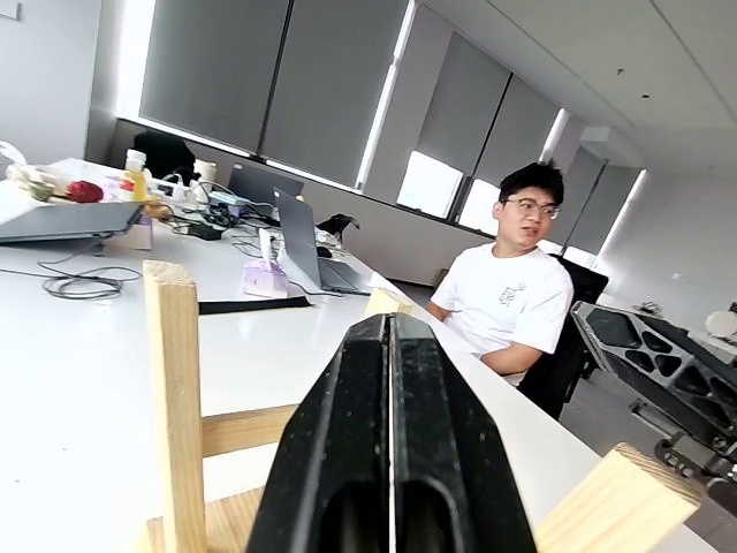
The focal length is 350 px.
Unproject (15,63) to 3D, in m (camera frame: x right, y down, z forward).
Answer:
(-1.640, -1.058, 1.512)

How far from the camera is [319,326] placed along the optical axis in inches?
29.66

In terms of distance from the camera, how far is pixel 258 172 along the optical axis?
160.9 centimetres

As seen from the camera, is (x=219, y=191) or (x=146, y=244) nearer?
(x=146, y=244)

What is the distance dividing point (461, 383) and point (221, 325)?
63.4 centimetres

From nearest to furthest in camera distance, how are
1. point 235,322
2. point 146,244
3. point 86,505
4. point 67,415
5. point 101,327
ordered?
point 86,505, point 67,415, point 101,327, point 235,322, point 146,244

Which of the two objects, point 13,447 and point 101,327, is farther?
point 101,327

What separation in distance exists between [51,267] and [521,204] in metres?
1.147

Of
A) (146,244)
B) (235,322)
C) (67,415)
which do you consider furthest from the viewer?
(146,244)

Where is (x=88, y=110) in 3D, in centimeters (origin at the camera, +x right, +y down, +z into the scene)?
(-144.6, -93.6, 171.6)

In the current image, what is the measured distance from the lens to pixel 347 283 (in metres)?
1.083

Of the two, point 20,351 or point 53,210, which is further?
point 53,210

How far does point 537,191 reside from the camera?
3.500 ft

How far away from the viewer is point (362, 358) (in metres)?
0.069

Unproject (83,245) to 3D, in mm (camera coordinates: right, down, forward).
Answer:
(-626, -113, 736)

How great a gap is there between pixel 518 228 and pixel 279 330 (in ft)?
2.696

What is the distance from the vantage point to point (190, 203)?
1.355 m

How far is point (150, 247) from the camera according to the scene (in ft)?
2.753

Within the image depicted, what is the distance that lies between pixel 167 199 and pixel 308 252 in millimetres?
709

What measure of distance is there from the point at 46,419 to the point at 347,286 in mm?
770

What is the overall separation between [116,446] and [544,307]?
43.72 inches

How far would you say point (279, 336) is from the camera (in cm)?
65.0

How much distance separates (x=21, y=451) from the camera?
298 millimetres
